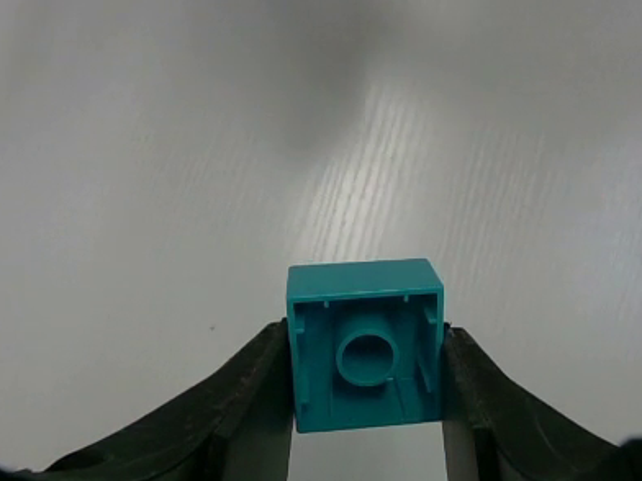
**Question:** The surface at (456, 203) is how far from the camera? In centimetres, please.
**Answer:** 33.0

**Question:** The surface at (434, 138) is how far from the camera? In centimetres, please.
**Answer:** 33.5

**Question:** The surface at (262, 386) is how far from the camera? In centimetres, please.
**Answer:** 10.9

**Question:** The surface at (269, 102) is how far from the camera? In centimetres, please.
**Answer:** 34.1

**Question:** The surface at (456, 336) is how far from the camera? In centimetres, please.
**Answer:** 13.2

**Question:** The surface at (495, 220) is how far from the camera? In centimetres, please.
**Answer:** 32.9

